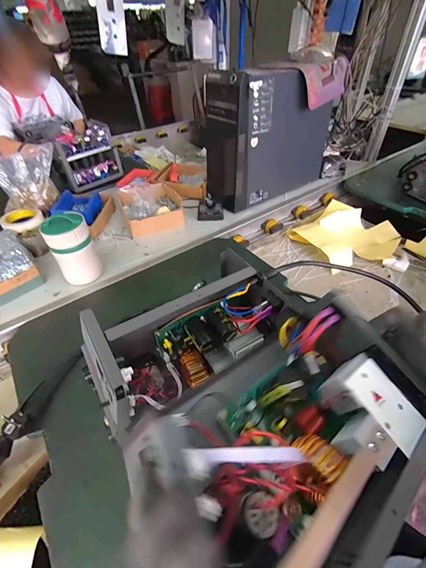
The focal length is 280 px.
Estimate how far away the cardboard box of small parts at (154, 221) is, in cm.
93.2
